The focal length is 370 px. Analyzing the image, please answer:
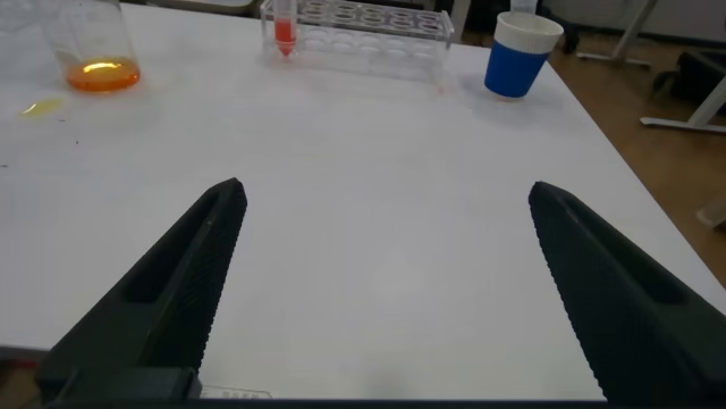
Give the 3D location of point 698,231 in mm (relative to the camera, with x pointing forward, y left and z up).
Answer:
(1436, -1334, -91)

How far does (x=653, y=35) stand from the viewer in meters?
3.249

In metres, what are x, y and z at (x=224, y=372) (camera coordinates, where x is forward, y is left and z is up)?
(0.214, 0.079, -0.096)

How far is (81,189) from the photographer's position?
304mm

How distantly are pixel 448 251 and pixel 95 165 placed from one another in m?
0.317

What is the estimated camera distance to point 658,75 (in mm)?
2534

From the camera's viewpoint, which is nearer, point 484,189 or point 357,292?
point 357,292

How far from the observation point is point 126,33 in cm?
40.3

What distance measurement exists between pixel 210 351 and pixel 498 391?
0.578 ft

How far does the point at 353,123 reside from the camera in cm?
41.7

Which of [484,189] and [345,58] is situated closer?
[484,189]

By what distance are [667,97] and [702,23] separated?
153.6 cm

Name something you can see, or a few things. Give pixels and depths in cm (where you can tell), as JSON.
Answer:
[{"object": "rack", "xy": [374, 21], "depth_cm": 49.9}, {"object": "beaker", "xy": [98, 51]}, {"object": "cup", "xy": [521, 56], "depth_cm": 43.9}]

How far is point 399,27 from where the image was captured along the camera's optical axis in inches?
19.30

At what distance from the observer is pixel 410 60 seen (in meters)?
0.513

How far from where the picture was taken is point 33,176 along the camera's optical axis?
1.015 ft

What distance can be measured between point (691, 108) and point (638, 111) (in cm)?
43.5

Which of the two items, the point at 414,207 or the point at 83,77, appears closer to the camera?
the point at 414,207
